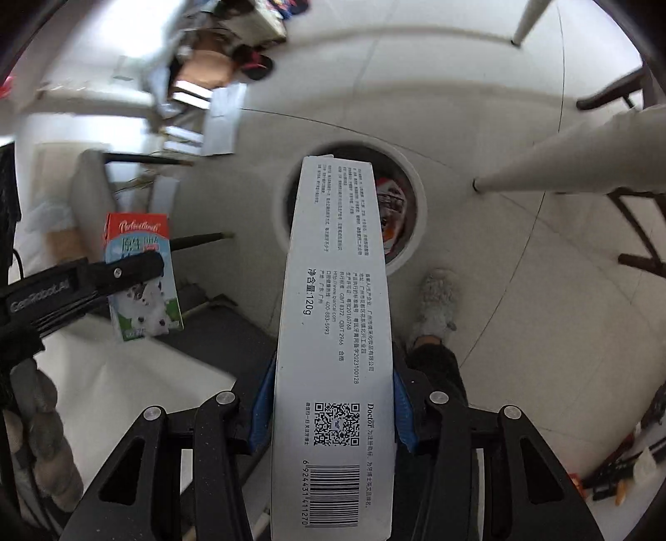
Query: What's the distance from my viewpoint to the long white toothpaste box at (335, 291)?
Result: 10.8 cm
Query: what is distance of the surface at (505, 384) to the camera
Result: 59.8 cm
Query: Need depth of the surface at (221, 365) from the camera.
Result: 59.1 cm
Query: what's the real distance the surface at (221, 365) to the long white toothpaste box at (335, 291)
Result: 59.5 cm
Query: Which one's nearer, the surface at (331, 261) or the surface at (265, 97)?
Result: The surface at (331, 261)
